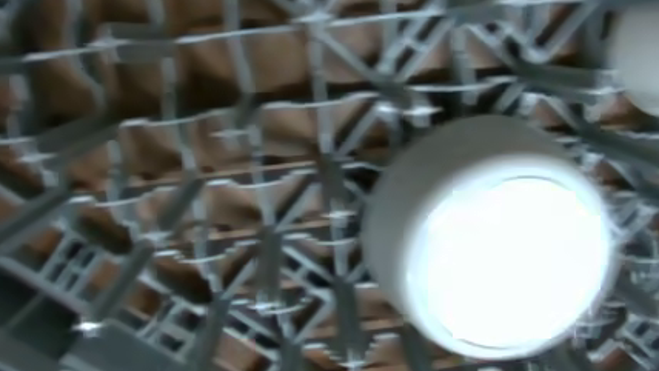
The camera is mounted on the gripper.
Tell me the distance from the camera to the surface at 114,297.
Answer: Approx. 228 mm
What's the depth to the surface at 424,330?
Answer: Approx. 217 mm
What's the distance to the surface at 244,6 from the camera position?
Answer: Approx. 256 mm
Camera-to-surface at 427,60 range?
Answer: Approx. 263 mm
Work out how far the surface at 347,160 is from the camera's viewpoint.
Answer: Approx. 273 mm
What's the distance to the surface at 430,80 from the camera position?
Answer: Approx. 265 mm
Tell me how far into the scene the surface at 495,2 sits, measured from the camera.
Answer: Approx. 252 mm
